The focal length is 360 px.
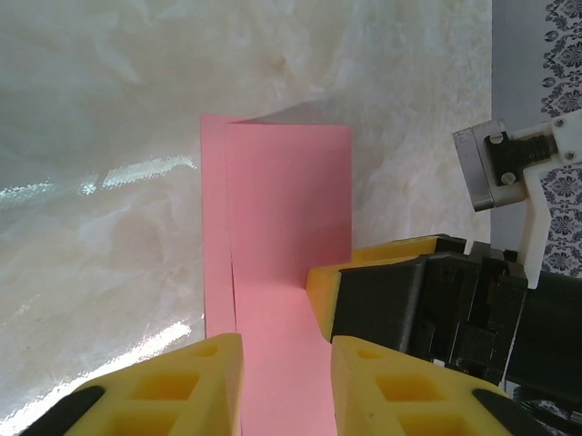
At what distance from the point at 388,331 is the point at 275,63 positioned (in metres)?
0.146

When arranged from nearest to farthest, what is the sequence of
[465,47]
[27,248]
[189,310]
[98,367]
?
1. [27,248]
2. [98,367]
3. [189,310]
4. [465,47]

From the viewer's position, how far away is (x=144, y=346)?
154 millimetres

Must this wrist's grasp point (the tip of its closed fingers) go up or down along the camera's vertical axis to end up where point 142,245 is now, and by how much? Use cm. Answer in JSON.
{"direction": "up", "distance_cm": 2.4}

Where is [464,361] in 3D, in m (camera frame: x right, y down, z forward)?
(0.068, 0.053, 0.135)

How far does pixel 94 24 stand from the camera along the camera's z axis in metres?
0.128

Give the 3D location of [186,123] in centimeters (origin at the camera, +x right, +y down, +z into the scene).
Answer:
(-4.4, -4.4, 15.9)

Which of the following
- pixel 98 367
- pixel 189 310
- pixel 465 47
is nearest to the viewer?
pixel 98 367

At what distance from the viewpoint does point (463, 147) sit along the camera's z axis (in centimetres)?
14.8

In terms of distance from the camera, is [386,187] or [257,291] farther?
[386,187]

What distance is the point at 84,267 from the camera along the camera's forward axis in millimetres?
134

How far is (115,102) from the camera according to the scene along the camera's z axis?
136 millimetres

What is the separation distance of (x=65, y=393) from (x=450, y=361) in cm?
14.7

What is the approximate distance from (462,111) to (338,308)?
33.5cm

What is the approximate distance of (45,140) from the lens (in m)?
0.121

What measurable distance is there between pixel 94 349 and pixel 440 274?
139 millimetres

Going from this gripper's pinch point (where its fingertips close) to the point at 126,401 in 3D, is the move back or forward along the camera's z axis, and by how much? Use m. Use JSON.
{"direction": "back", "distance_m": 0.034}

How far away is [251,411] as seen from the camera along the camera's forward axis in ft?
0.670

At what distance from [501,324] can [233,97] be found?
151mm

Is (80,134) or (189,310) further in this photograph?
(189,310)

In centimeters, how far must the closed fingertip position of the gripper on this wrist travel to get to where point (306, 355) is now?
15.3

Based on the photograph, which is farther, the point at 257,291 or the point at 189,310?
the point at 257,291

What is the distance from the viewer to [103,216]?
5.40 inches

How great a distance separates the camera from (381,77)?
269 millimetres

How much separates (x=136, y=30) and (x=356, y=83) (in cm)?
15.4

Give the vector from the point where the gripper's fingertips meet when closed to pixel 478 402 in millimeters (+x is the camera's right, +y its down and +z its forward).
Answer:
(32, -4, -34)

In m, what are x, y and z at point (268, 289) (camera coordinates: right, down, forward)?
(-0.009, 0.039, 0.205)
